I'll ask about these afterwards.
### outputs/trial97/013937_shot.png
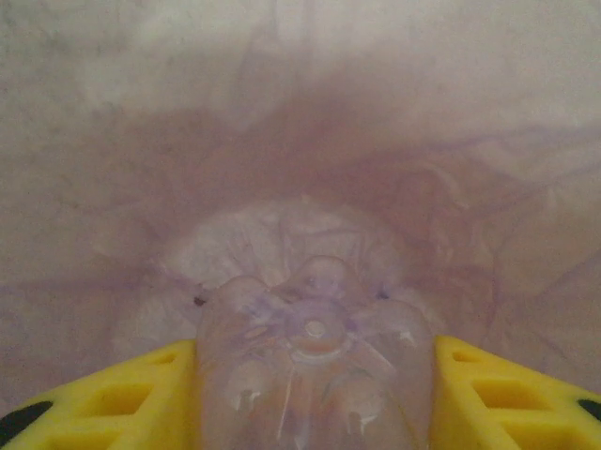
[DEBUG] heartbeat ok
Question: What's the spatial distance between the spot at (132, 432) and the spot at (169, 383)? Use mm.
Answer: The distance is about 12mm.

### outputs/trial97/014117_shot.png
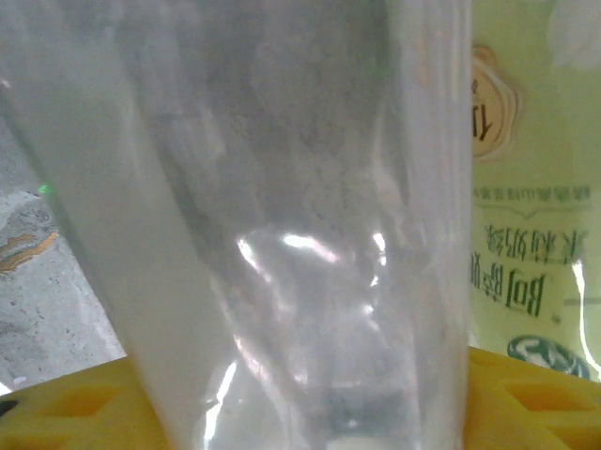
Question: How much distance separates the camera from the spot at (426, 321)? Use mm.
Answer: About 137mm from the camera.

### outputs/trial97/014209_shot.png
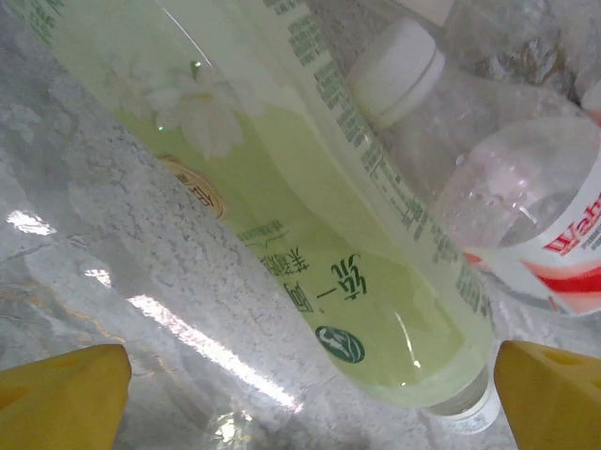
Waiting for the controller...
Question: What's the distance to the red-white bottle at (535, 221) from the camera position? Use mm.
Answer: Somewhere near 119mm.

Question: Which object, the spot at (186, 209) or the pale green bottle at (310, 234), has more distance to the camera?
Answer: The spot at (186, 209) sits farther back.

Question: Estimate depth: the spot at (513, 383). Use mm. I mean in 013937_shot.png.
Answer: I'd say 65mm.

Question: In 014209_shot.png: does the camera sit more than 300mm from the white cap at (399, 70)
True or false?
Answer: false

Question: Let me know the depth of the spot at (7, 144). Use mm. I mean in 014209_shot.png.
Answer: Roughly 123mm.

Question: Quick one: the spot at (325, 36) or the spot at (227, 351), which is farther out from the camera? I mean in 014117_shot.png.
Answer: The spot at (227, 351) lies farther out.

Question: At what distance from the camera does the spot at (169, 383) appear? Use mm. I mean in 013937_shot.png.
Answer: It's 66mm away.

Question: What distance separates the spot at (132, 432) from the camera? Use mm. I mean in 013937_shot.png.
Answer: The camera is 55mm from the spot at (132, 432).

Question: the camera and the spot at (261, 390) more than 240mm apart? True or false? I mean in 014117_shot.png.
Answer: false

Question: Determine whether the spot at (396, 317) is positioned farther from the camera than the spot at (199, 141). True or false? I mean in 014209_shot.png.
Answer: true

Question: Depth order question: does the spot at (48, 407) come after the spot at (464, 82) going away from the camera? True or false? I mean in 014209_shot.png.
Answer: false

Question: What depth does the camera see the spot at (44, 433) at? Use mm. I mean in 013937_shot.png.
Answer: That's 53mm.

